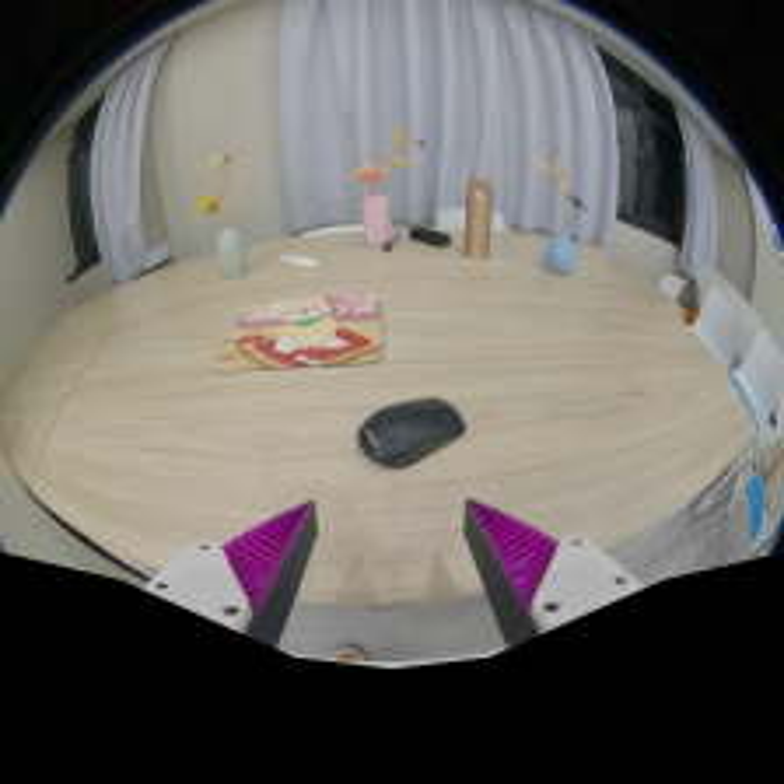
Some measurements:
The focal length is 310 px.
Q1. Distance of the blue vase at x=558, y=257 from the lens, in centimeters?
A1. Its depth is about 62.0 cm.

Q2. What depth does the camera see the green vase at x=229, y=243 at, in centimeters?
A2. It's about 58.6 cm away.

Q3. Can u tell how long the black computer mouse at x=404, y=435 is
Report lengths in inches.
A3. Estimated 3.9 in.

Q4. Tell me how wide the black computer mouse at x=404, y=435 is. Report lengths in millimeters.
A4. roughly 50 mm

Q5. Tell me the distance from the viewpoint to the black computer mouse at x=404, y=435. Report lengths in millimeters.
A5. Approximately 283 mm.

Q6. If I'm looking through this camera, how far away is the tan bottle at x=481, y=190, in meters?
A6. About 0.577 m from the camera.

